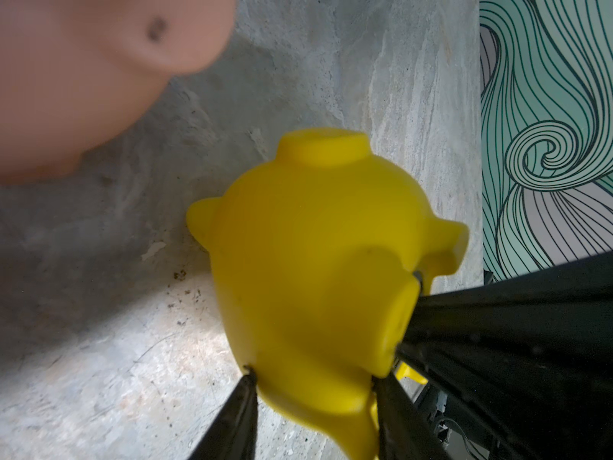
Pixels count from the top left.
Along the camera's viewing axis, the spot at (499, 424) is 3.2 inches out.
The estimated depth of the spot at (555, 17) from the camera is 15.9 inches.
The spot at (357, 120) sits 8.6 inches from the camera.
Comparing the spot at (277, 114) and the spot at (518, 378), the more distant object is the spot at (277, 114).
